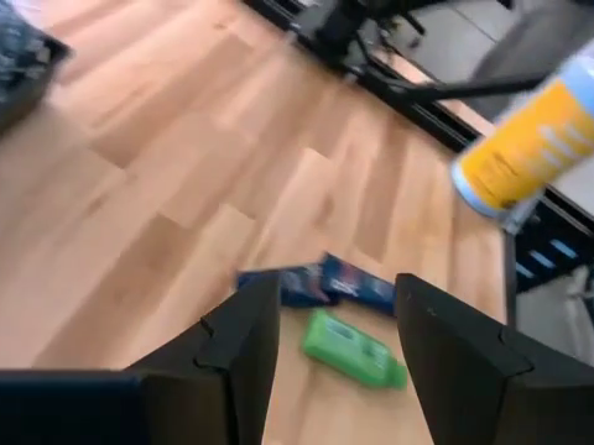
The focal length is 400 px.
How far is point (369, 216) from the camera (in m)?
0.482
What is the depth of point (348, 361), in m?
0.337
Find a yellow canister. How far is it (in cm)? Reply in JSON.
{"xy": [583, 110], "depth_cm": 47.1}
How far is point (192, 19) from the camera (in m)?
0.527
